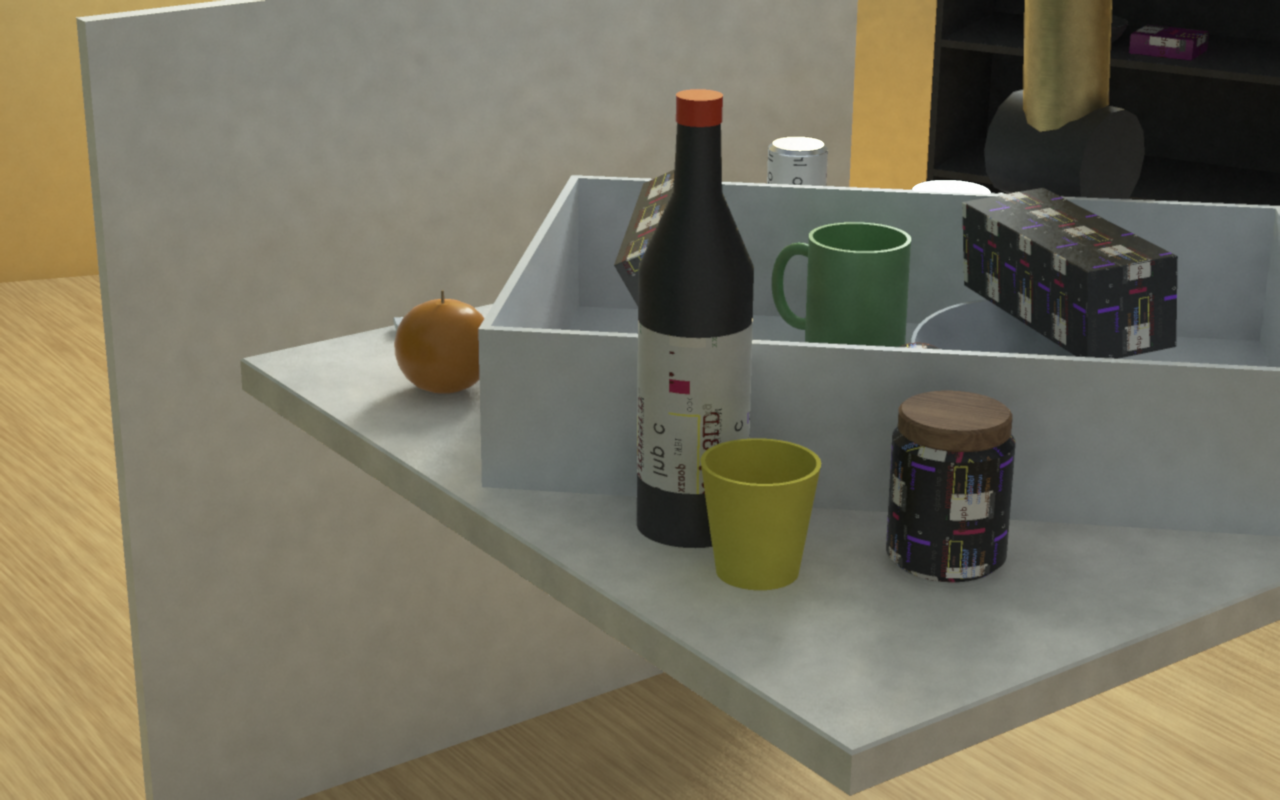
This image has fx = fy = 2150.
What's the depth of the jar at 950,486 in this frame (m)? Answer in JSON. -> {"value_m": 1.37}
Find the distance between the bottle at 691,334 and the camera. I need it in m. Answer in JSON. -> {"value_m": 1.39}
Pixel 482,435 is how far from the mug at 850,285 (m)? Answer in JSON. -> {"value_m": 0.35}
What's the distance from my viewpoint to pixel 22,125 (m)? Answer in JSON. -> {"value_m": 3.76}
How far do you reckon pixel 863,212 is from the jar at 950,486 (m)? Answer in JSON. -> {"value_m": 0.51}
